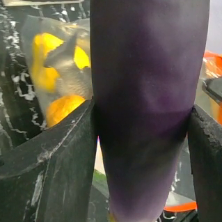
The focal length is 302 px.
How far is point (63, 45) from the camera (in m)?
0.366
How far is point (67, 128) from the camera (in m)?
0.105
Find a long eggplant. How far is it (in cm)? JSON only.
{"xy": [149, 26], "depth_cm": 10.6}
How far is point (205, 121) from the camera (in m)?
0.114
